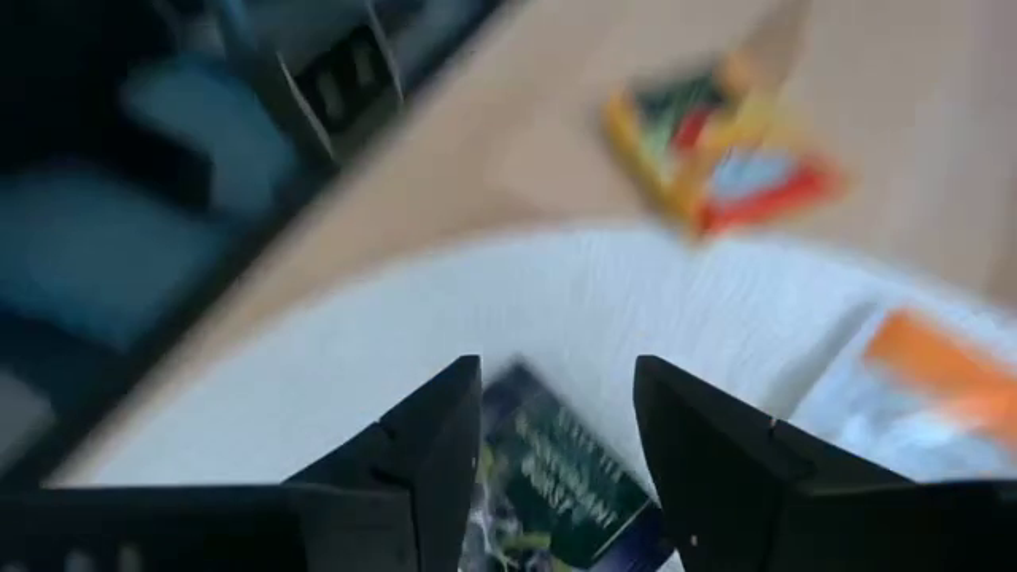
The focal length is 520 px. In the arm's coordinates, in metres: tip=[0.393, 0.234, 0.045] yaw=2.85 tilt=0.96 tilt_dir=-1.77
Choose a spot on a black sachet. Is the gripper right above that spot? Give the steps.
Black sachet: at (555, 475)
Going straight down, the gripper lands at: (578, 443)
Error right in the picture: about -0.007 m
Error up in the picture: about -0.009 m
Picture right, in the arm's axes = (cos(yaw), sin(yaw)) = (cos(2.85), sin(2.85)) = (-0.958, 0.287)
Picture up, in the arm's axes = (-sin(yaw), cos(yaw)) = (-0.287, -0.958)
Move = error right * picture right + error up * picture up = -0.007 * (-0.958, 0.287) + (-0.009) * (-0.287, -0.958) = (0.009, 0.007) m
Target = tip + move = (0.393, 0.234) + (0.009, 0.007) = (0.402, 0.241) m
Length of the move = sqrt(0.009^2 + 0.007^2) = 0.011 m
Lined up (within 0.02 m)? 0.011 < 0.02, so yes
